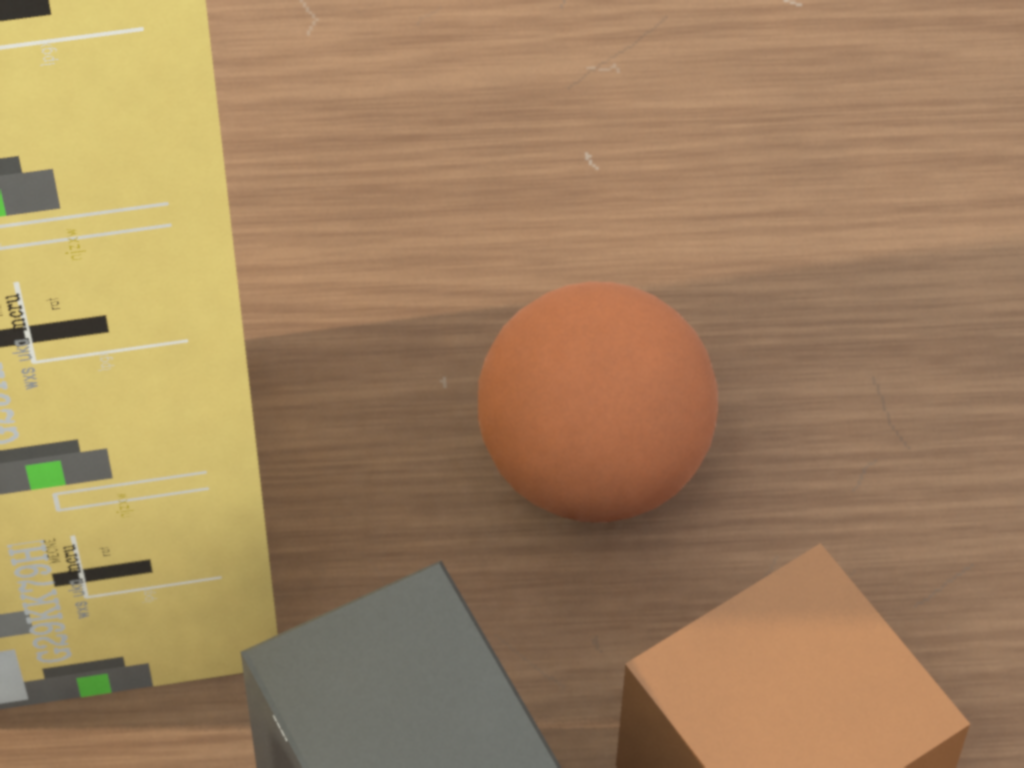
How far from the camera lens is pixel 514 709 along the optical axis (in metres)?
0.48

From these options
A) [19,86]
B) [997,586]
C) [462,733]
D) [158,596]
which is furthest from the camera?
[997,586]

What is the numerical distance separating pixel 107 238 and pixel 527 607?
15.3 cm

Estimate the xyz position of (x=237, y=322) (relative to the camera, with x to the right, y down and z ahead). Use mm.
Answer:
(-40, -9, 459)

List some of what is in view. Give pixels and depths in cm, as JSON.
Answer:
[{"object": "ball", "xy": [597, 402], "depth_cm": 53.9}]

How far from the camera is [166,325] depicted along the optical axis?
45.6 cm

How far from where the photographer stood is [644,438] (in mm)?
542

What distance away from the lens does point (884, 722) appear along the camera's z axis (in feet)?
1.67

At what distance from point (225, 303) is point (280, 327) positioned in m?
0.14

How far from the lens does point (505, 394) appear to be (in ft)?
1.79

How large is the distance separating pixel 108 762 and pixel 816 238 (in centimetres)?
16.9

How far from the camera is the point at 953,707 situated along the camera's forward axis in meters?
0.51

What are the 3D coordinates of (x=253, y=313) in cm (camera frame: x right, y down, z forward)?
(-4.9, -1.3, 59.5)

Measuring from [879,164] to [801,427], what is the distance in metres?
0.06

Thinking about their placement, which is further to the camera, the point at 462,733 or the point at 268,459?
the point at 268,459

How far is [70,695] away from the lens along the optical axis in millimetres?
551

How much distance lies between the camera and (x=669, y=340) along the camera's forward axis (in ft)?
1.79

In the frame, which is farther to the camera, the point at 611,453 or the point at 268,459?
the point at 268,459
